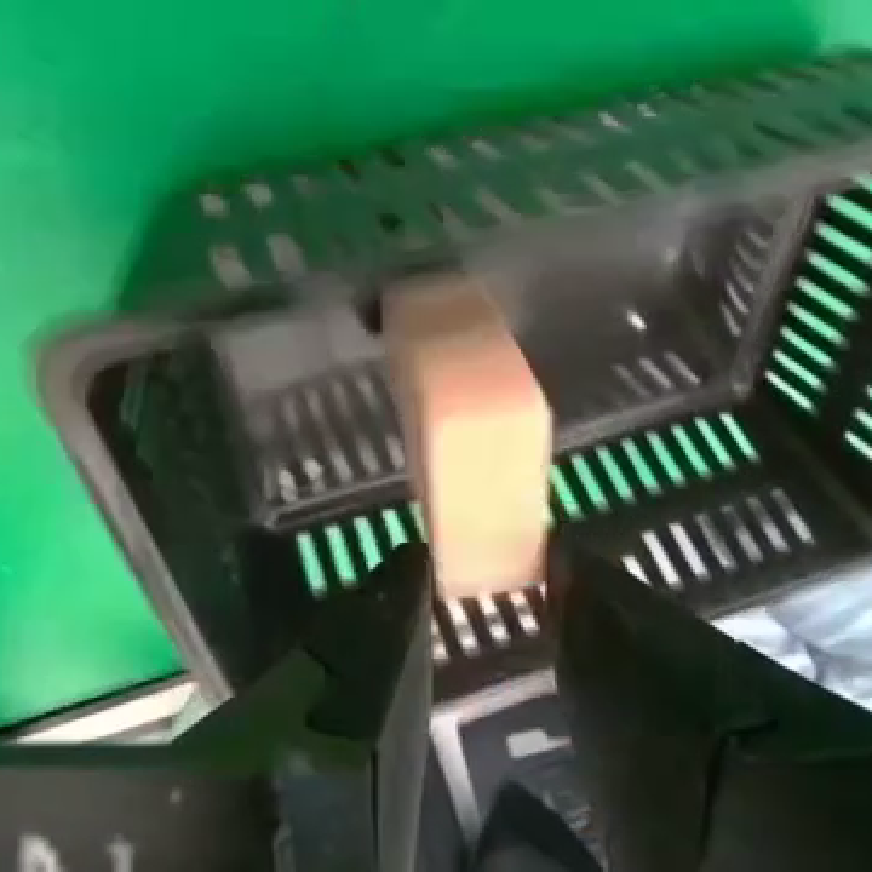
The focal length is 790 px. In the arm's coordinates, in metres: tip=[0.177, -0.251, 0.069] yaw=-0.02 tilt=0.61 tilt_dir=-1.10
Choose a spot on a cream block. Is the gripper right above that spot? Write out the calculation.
Cream block: pixel (463, 437)
Going straight down, the gripper lands at: (483, 580)
Offset right in the picture: about -0.003 m
Offset up in the picture: about 0.026 m
Picture right, in the arm's axes = (cos(yaw), sin(yaw)) = (cos(-0.02), sin(-0.02)) = (1.000, -0.020)
Picture up, in the arm's axes = (-sin(yaw), cos(yaw)) = (0.020, 1.000)
Move = offset right * picture right + offset up * picture up = -0.003 * (1.000, -0.020) + 0.026 * (0.020, 1.000) = (-0.002, 0.026) m
Target = tip + move = (0.177, -0.251) + (-0.002, 0.026) = (0.175, -0.225) m
Distance to move = sqrt((-0.002)^2 + 0.026^2) = 0.026 m
Lined up (within 0.02 m)? 0.026 >= 0.02, so no
